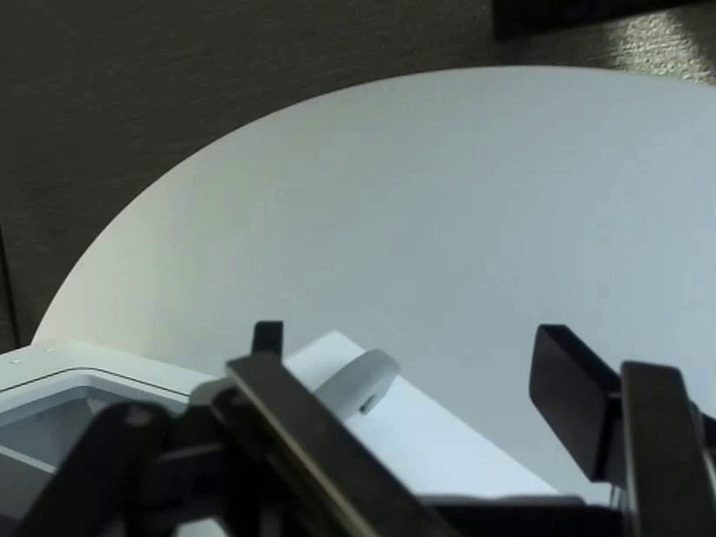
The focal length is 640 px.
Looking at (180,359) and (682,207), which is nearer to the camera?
(682,207)

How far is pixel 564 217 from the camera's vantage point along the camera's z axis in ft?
1.441

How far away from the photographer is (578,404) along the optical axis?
150mm

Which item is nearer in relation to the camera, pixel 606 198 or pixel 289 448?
pixel 289 448

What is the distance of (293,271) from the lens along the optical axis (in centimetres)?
51.2

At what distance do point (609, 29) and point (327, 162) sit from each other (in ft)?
2.534

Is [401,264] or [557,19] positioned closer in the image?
[401,264]

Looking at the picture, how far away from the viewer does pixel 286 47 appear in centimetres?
128.8

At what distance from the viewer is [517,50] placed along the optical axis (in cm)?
111.2

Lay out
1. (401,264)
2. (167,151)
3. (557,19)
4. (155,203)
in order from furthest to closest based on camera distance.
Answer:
(167,151) → (557,19) → (155,203) → (401,264)

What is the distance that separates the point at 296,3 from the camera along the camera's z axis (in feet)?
4.153

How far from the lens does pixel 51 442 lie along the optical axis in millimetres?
428

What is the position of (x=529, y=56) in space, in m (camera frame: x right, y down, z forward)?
(0.286, -0.358, 1.108)

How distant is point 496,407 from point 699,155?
0.209 m

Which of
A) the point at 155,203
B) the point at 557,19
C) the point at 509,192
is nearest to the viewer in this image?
the point at 509,192

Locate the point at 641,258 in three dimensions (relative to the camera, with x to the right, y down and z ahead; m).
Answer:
(0.180, -0.006, 0.427)

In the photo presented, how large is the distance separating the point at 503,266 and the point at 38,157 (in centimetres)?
145.8

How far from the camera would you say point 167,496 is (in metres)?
0.105

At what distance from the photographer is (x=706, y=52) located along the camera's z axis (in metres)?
1.032

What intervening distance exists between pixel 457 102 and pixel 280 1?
955 millimetres

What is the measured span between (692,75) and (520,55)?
25.8 centimetres

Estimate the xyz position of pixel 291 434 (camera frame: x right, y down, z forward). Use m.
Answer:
(-0.010, 0.026, 0.098)

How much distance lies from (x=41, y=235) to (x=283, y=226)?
1.326 m
